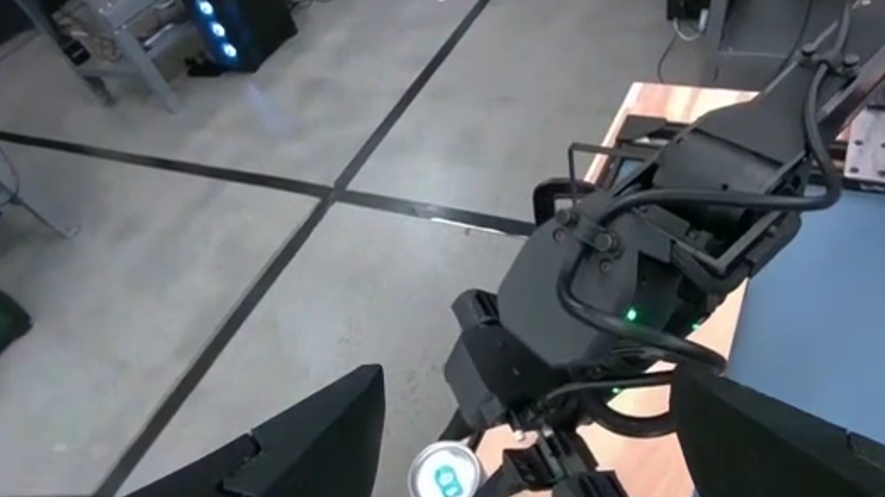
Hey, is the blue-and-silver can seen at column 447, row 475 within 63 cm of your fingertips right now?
yes

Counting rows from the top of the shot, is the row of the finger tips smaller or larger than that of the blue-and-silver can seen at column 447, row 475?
smaller

